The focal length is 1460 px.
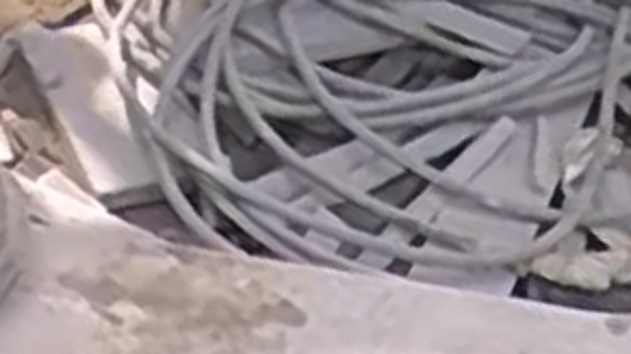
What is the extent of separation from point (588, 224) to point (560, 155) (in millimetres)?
58

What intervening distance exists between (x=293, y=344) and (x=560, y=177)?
15.20 inches

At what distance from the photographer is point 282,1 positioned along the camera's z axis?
3.373 ft

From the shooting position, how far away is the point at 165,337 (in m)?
0.61

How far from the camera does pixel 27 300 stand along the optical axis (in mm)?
619

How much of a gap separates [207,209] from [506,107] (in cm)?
22.5

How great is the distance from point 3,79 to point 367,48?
0.26 metres

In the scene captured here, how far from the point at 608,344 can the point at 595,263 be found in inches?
10.93

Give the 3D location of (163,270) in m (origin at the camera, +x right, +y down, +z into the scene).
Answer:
(-0.066, 0.041, 0.639)

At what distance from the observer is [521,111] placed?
38.88 inches

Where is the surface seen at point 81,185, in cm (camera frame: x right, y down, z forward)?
(-14.8, 0.6, 91.8)

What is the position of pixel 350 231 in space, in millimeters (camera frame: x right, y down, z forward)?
(21, 32, 888)

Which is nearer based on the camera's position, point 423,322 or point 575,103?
point 423,322

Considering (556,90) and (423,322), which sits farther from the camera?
(556,90)

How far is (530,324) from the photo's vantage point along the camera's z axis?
0.64 m

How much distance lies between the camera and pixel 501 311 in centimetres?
65.2

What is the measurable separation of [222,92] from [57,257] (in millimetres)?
343

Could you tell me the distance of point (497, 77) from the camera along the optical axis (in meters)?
1.00

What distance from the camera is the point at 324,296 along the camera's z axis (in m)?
0.64

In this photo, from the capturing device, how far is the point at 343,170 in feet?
3.04
